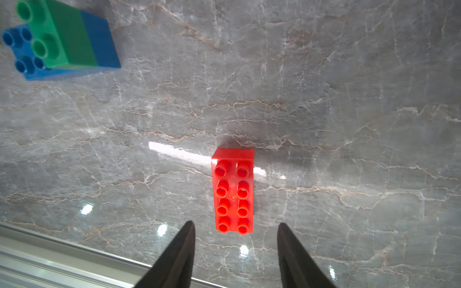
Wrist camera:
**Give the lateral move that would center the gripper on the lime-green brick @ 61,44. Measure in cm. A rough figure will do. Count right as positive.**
-10

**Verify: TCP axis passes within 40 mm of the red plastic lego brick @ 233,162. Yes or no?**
yes

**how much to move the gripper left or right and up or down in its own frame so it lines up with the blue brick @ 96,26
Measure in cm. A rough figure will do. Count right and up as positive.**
-10, 10

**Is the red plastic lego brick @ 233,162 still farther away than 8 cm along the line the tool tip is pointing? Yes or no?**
no

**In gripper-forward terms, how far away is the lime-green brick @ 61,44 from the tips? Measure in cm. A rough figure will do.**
4

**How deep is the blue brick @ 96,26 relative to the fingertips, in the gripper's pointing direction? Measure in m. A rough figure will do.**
0.07

